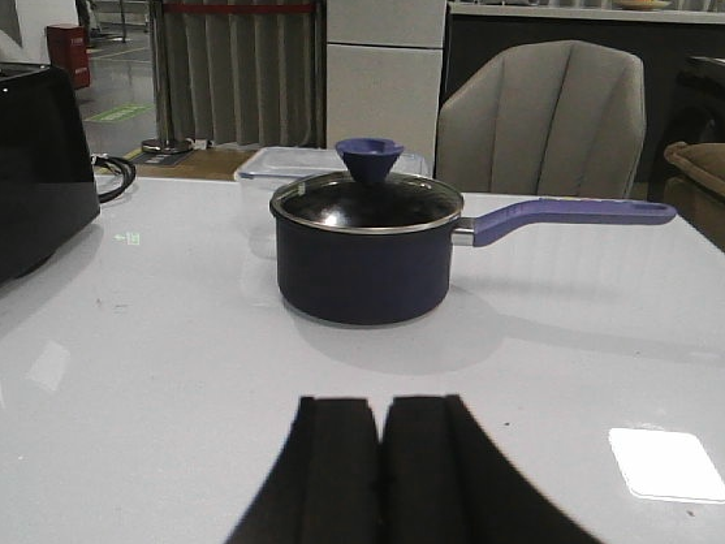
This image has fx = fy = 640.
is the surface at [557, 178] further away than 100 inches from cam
no
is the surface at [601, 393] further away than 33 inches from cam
no
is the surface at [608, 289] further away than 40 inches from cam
no
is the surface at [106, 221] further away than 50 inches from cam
no
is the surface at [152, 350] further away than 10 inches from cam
yes
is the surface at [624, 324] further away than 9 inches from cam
yes
